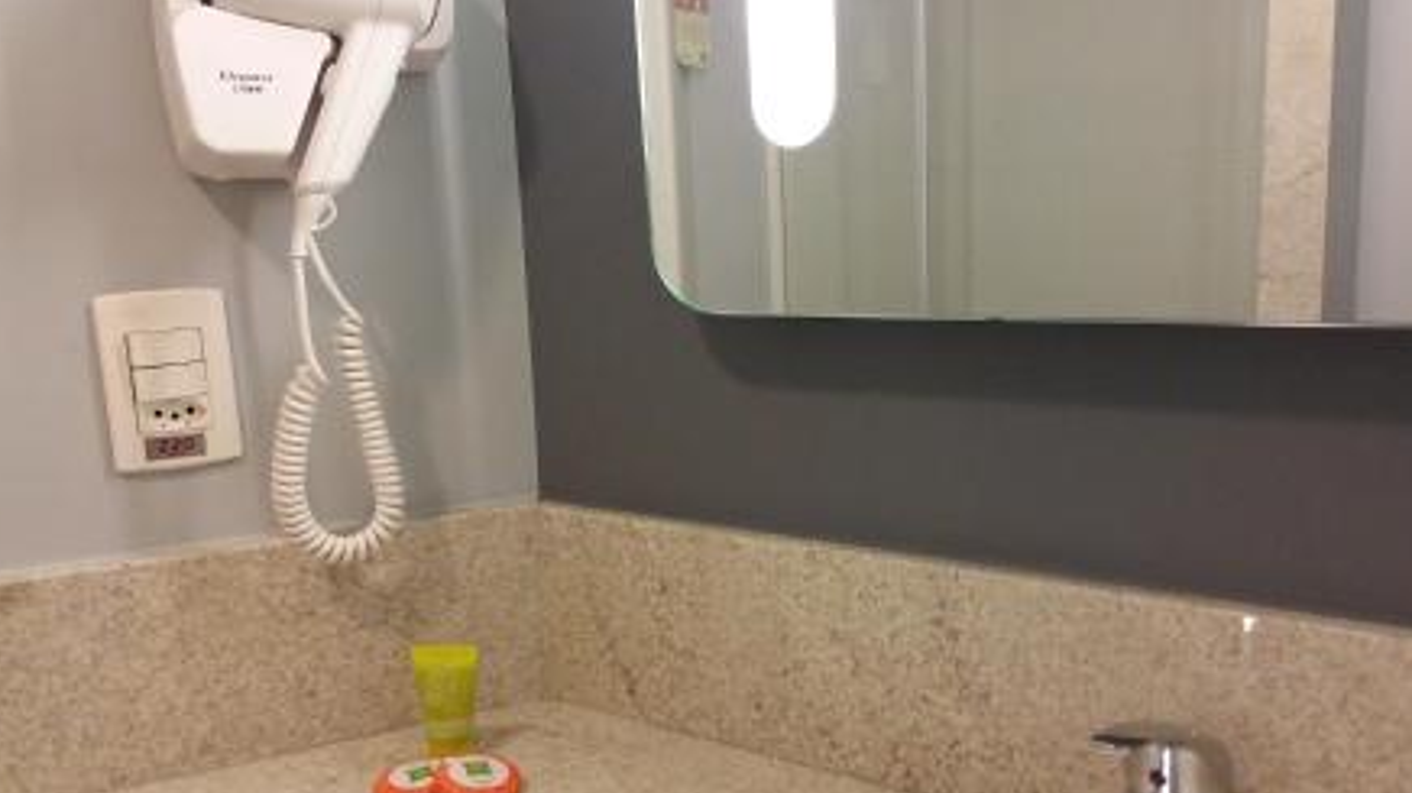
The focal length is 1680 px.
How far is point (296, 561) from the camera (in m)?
1.164
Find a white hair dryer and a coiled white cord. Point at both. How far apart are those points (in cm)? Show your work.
White hair dryer: pixel (299, 108), depth ~ 108.2 cm
Coiled white cord: pixel (309, 409), depth ~ 113.1 cm
Offset across the image ~ 19.5 cm
Depth offset = 113.1 - 108.2 = 4.9 cm
Distance = sqrt(offset across the image**2 + depth offset**2) = sqrt(19.5**2 + 4.9**2) = 20.1 cm
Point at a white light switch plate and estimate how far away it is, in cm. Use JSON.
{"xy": [166, 380], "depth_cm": 111.5}
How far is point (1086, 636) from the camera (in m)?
1.008
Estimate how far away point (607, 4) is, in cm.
119.2
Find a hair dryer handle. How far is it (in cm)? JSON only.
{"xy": [354, 105], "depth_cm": 108.7}
